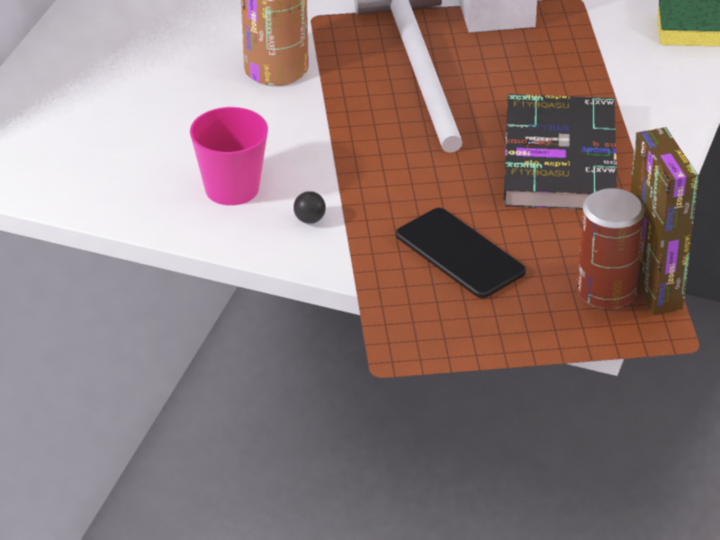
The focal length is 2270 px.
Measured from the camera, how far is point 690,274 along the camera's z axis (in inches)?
152.10

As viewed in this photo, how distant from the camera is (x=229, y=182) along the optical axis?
2.589 m

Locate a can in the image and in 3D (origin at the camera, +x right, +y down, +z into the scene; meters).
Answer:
[610, 248], at (0.267, -0.023, 2.417)

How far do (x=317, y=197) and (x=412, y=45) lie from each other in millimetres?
337

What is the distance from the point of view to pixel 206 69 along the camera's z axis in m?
2.827

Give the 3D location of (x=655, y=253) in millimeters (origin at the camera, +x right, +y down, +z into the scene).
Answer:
(316, -18, 2424)

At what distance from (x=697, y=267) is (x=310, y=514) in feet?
2.720

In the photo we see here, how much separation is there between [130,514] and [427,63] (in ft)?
3.442

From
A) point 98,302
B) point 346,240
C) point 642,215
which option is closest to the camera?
point 642,215

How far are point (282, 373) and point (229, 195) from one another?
116.9cm

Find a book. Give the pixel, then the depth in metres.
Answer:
(558, 150), 2.656 metres

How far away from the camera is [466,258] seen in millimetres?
2531

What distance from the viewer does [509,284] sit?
2.509m

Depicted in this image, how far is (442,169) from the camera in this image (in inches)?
105.05

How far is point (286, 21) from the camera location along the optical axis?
8.970 ft

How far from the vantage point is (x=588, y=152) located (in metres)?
2.653

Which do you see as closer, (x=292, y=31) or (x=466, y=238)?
(x=466, y=238)

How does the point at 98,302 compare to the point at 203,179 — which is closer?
the point at 203,179

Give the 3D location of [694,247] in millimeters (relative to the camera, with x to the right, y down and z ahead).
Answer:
(564, -37, 3826)
